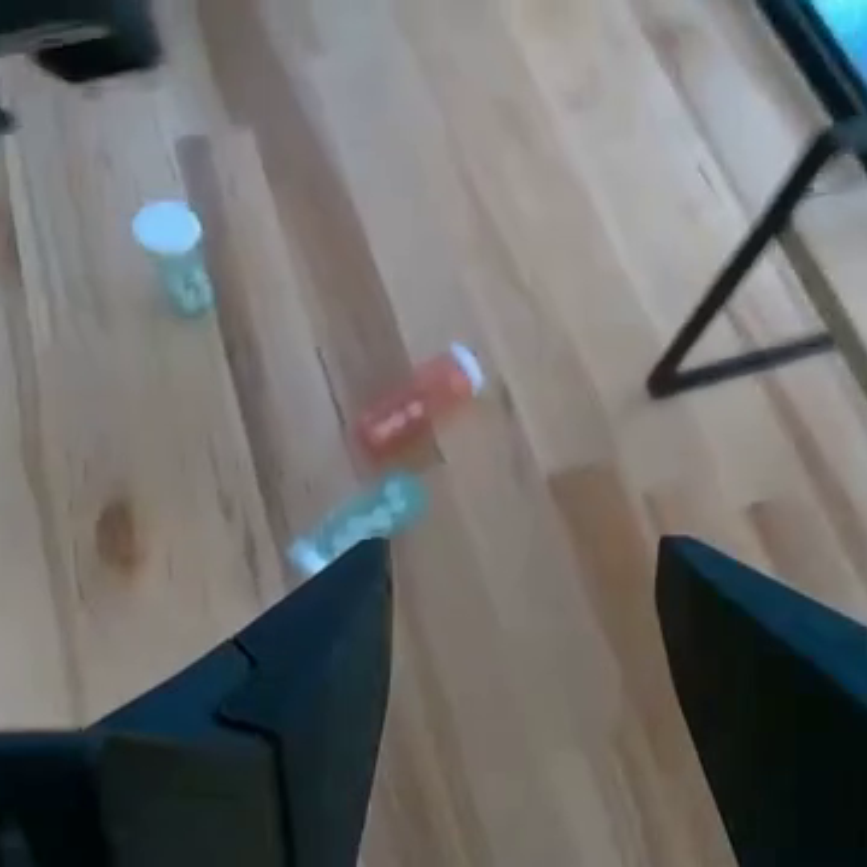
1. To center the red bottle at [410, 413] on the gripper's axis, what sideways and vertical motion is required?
4 cm to the left, 7 cm down.
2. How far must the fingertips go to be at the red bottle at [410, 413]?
28 cm.
